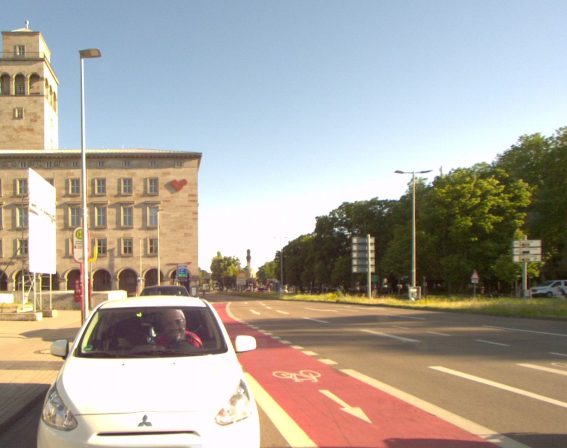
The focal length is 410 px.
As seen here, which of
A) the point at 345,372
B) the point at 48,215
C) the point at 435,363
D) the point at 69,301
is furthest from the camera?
the point at 69,301

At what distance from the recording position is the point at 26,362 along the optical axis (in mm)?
7257

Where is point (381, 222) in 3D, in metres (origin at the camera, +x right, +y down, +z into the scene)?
(16.18, 0.27, 80.47)

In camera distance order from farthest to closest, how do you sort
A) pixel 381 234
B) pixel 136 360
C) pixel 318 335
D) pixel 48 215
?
1. pixel 381 234
2. pixel 48 215
3. pixel 318 335
4. pixel 136 360

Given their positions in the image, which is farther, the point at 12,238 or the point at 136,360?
the point at 12,238

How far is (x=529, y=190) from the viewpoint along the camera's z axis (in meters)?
60.7

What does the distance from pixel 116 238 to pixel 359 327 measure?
146ft

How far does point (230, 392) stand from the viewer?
2.90 m

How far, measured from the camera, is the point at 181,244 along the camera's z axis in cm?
5459

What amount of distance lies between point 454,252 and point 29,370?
219 ft

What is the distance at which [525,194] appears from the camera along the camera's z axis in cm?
6023

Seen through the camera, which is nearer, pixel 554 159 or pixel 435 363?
pixel 435 363

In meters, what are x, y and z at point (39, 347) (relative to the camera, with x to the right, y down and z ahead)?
(-6.38, 3.16, 9.23)

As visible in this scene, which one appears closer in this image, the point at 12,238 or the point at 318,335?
the point at 318,335

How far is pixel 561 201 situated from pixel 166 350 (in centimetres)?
6846

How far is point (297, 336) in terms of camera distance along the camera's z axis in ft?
43.1

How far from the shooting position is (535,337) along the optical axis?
1304cm

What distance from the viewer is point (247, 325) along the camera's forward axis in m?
16.6

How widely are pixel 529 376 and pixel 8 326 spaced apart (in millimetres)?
16380

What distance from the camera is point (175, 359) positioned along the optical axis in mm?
4045

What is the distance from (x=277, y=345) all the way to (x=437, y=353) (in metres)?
3.74

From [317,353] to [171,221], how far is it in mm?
47858

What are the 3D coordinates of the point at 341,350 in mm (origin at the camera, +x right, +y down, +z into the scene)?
(1354, 3150, 10446)
